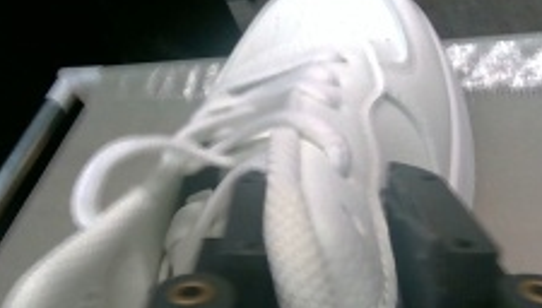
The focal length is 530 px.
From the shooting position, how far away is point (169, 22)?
1.36 meters

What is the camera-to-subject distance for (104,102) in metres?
0.32

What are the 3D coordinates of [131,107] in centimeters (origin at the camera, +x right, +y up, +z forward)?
(-8.1, 2.7, 30.8)

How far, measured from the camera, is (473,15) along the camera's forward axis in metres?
1.42

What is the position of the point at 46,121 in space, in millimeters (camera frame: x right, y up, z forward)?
(-137, 20, 327)

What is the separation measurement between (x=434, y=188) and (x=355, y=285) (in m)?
0.03

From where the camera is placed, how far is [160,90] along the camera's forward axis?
0.30 m

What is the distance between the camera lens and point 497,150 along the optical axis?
0.19 metres

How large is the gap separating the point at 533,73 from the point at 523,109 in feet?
0.06

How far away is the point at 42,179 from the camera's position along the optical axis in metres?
0.30

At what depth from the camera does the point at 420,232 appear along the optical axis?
8.2cm

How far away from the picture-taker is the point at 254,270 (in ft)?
0.27

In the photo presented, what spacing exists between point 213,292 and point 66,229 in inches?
8.59

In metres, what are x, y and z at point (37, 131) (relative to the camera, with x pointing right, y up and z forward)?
(-0.141, 0.014, 0.323)

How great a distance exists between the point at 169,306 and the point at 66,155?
25.9cm

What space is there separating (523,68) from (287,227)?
0.521 ft

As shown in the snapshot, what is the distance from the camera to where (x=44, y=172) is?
0.31m

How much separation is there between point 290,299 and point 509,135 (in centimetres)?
14.4
